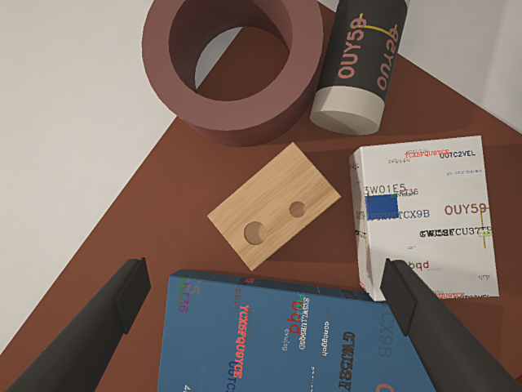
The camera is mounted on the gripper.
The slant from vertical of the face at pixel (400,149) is 90 degrees.
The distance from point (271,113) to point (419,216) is 0.104 meters.
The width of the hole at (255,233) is 0.015 meters.
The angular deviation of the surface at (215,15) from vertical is 0 degrees.
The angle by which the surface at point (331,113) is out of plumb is 2 degrees.
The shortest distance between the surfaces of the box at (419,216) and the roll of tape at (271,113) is 0.046 meters.
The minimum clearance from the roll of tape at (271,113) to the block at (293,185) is 0.016 meters.
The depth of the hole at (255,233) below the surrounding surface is 0.005 meters.
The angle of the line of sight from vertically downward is 7 degrees.
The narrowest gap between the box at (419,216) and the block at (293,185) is 0.014 meters.
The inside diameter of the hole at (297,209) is 0.010 meters.
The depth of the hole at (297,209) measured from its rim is 0.005 meters.
